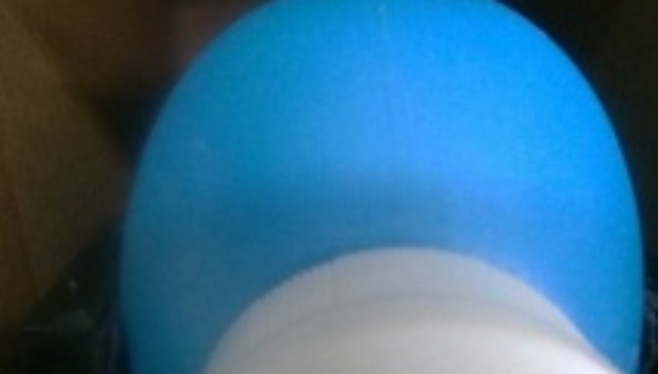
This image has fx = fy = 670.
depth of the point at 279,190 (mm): 76
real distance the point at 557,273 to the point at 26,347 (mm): 62
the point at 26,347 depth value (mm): 73
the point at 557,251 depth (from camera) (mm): 79
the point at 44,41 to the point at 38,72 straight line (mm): 9
